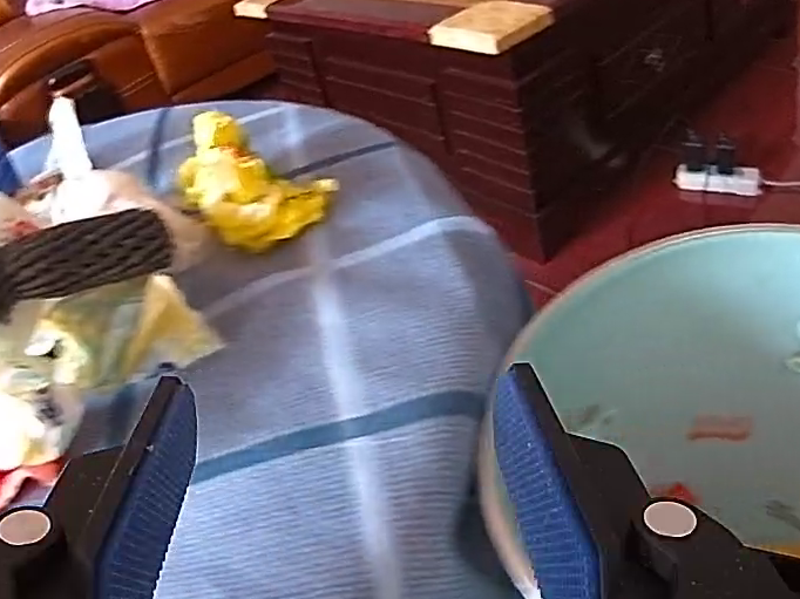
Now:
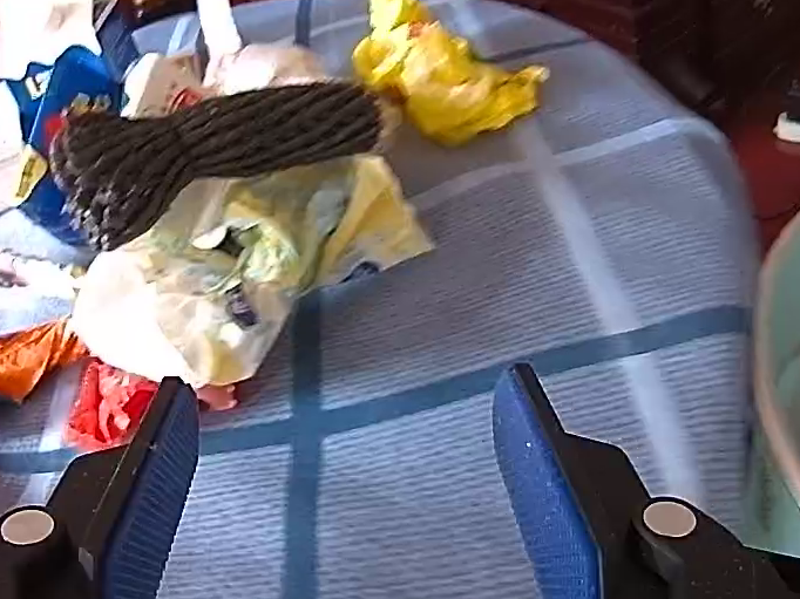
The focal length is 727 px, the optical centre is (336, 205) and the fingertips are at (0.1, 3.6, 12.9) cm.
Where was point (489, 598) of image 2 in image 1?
out of view
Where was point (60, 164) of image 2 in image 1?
out of view
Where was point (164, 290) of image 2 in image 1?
out of view
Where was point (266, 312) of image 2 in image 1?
[66, 409]
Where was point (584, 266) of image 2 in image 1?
[334, 360]
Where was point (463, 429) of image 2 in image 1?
[215, 500]
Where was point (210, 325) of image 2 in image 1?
[22, 420]
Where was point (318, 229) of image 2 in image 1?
[117, 337]
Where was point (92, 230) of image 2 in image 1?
out of view
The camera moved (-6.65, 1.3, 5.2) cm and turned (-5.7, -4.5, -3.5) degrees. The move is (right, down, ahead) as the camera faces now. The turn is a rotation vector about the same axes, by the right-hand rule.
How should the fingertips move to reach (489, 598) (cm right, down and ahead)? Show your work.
In image 1: out of view, so can't triangulate
Depth by eye ~ 15.7 cm
Right of the camera ~ 3.8 cm
Down from the camera ~ 9.7 cm
From the fingertips = (right, down, depth) - fingertips = (3.8, 9.7, 15.7) - (0.1, 3.6, 12.9) = (3.7, 6.1, 2.8) cm
If I closed now, would that point be between the fingertips? no
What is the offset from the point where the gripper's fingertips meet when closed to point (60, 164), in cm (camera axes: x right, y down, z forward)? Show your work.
In image 1: out of view, so can't triangulate
Depth by eye ~ 23.1 cm
Right of the camera ~ -9.3 cm
Down from the camera ~ -1.4 cm
From the fingertips = (right, down, depth) - fingertips = (-9.3, -1.4, 23.1) - (0.1, 3.6, 12.9) = (-9.4, -5.0, 10.2) cm
If I closed now, would that point be between the fingertips? no
